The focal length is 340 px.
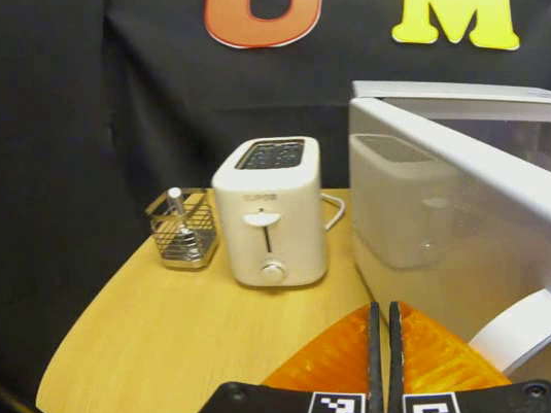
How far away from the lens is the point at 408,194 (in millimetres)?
212

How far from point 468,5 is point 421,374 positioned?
86.0 centimetres

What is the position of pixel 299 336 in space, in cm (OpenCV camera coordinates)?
(1.5, 15.4, 32.5)

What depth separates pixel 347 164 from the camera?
29.12 inches

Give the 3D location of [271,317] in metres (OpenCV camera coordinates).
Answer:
(-0.013, 0.141, 0.356)

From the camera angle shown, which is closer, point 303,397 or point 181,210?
point 303,397

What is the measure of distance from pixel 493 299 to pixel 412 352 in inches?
2.54

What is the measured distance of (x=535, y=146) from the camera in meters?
0.374

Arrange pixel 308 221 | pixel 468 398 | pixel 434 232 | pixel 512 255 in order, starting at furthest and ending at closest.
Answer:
pixel 308 221 → pixel 434 232 → pixel 512 255 → pixel 468 398

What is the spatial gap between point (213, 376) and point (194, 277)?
18.0 cm

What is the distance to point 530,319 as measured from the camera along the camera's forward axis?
87 mm

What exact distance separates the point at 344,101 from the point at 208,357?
62.2 centimetres

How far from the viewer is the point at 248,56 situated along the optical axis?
0.662 m

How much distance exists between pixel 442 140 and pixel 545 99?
0.902ft

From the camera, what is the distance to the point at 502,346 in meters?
0.089

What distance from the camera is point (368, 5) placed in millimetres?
593

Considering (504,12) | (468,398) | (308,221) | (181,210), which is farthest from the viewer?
(504,12)

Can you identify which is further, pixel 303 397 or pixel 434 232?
pixel 434 232

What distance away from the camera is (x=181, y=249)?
0.447m

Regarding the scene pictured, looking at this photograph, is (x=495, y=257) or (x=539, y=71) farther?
(x=539, y=71)

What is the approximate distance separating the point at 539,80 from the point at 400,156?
2.402ft

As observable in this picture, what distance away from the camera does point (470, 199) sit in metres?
0.140

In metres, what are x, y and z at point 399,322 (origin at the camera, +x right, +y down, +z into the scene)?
(0.046, 0.056, 0.121)
